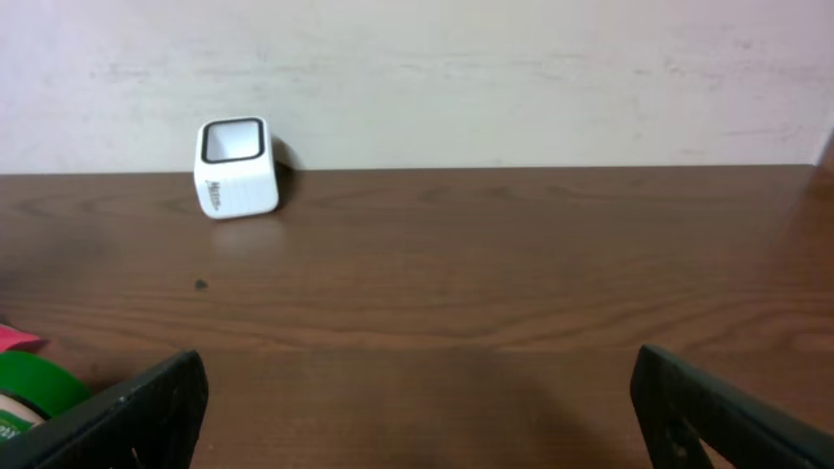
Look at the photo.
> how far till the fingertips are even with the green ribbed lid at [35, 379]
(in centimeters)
approx. 10.3 cm
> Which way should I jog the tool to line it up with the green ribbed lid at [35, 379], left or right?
left
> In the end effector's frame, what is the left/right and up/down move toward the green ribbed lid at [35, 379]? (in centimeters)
left: 20.8 cm and down: 9.8 cm
